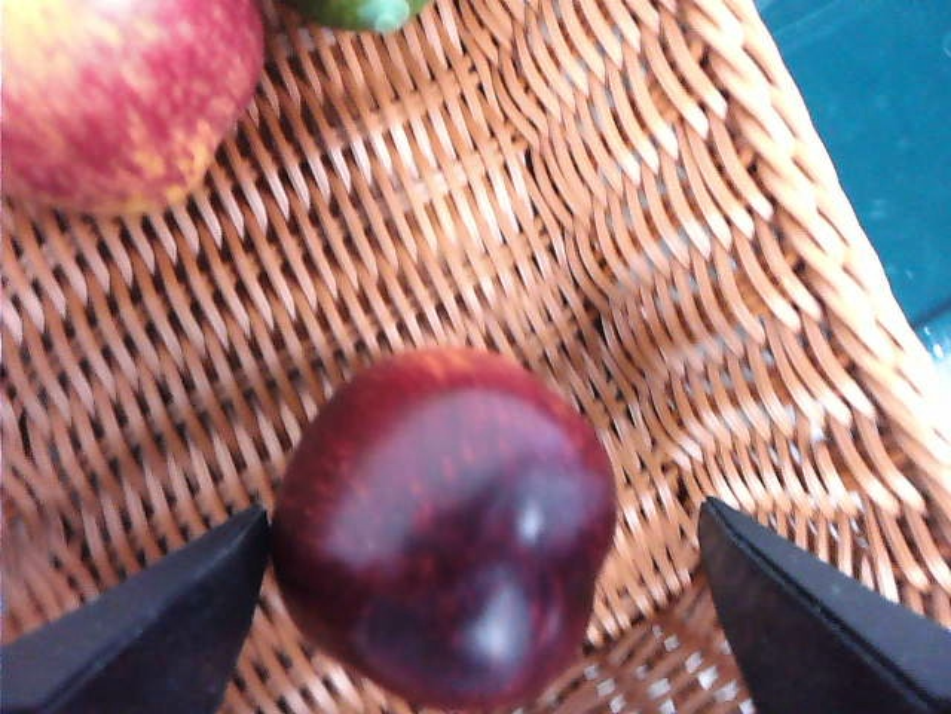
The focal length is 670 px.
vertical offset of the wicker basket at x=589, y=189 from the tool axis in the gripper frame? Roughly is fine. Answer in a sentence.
In the tool frame, the up-or-down offset from the tool line to the wicker basket is 0.05 meters up.

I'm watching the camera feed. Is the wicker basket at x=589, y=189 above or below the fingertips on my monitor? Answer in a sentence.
In the camera image, the wicker basket at x=589, y=189 is above the fingertips.

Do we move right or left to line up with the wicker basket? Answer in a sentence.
Relative to the gripper, the wicker basket is on the right.

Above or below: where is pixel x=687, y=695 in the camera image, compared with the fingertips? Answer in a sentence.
Pixel x=687, y=695 appears below the fingertips in the camera image.

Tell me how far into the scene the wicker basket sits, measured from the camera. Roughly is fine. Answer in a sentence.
The photo places the wicker basket at a depth of 0.16 meters.

